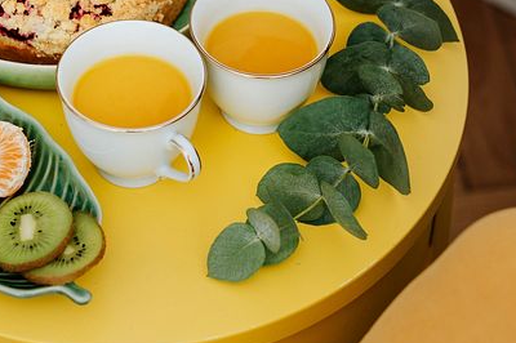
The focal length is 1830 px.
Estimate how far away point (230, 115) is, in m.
1.200
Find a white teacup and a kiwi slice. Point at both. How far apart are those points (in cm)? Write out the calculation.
White teacup: pixel (128, 142), depth ≈ 111.3 cm
Kiwi slice: pixel (29, 231), depth ≈ 110.4 cm
Gap across the image ≈ 8.0 cm
Depth gap = 111.3 - 110.4 = 0.9 cm
Straight-line distance = √(gap across the image² + depth gap²) = √(8.0² + 0.9²) = 8.1 cm
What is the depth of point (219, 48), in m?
1.188
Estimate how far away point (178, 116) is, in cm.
111.2
